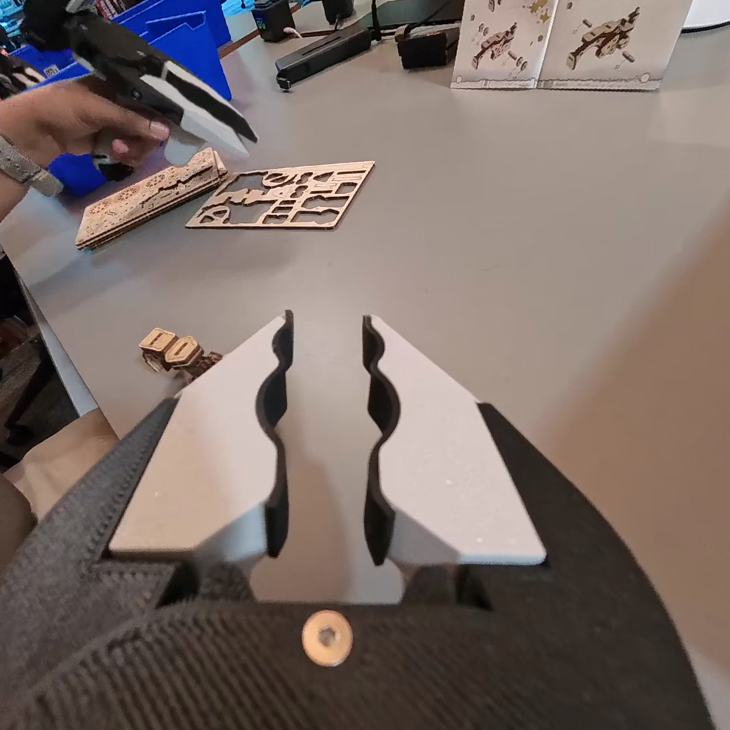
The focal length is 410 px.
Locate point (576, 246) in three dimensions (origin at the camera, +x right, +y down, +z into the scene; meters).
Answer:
(0.117, -0.067, 0.239)

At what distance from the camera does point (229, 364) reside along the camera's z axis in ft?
0.339

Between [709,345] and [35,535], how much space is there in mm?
235

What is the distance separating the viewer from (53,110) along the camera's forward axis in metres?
0.321

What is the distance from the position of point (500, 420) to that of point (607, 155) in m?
0.273

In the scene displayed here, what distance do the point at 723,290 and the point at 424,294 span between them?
0.135 metres

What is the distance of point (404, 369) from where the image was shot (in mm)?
105

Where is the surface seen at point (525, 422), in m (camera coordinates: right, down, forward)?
(0.069, 0.024, 0.185)

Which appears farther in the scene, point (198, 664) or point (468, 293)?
point (468, 293)

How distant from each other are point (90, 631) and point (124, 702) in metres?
0.013

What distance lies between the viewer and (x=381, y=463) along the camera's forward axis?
0.263ft

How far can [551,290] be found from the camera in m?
0.225

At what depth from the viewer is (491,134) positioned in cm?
33.3

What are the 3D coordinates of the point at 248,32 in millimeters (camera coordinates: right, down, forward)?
(-241, -686, 809)

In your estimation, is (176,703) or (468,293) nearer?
(176,703)

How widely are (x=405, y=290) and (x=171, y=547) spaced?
0.212 metres

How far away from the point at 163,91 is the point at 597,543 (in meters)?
0.412

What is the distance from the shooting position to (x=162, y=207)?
39.9cm

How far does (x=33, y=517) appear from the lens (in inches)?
10.90

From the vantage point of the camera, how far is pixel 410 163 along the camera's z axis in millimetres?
340
